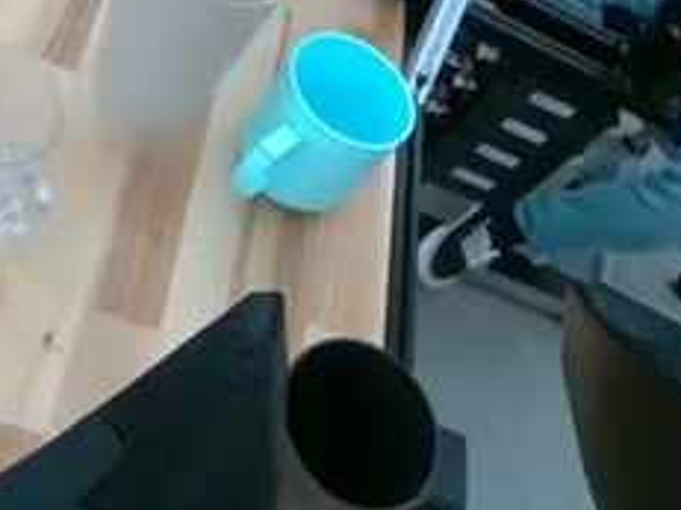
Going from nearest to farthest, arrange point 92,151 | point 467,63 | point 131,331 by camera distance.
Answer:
point 131,331 → point 92,151 → point 467,63

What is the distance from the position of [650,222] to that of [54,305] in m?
1.25

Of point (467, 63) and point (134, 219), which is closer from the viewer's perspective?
point (134, 219)

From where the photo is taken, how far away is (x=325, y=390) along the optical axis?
44.5 cm

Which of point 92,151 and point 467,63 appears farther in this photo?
point 467,63

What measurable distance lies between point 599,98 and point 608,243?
78.1cm

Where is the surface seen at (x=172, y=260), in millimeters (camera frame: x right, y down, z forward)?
(-98, 2, 561)

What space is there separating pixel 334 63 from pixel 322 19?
162 mm

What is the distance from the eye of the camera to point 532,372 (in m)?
1.79

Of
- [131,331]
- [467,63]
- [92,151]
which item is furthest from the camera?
[467,63]

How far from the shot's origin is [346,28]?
2.455 ft

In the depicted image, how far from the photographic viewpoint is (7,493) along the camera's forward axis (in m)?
0.06

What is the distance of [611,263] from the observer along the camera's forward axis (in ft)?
6.39

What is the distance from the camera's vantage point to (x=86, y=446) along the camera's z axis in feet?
0.23

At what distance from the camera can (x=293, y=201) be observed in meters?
0.61

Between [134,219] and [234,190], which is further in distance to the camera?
[234,190]

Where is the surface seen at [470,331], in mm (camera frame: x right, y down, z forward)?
(235, 135, 1765)

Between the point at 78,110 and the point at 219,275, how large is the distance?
0.438ft

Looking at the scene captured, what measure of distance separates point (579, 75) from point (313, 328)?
41.4cm

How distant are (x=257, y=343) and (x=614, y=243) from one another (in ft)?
5.25

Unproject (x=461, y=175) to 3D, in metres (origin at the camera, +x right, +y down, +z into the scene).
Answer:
(0.123, -0.083, 0.979)

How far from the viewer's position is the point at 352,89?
1.969ft

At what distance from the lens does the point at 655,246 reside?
160.6 cm
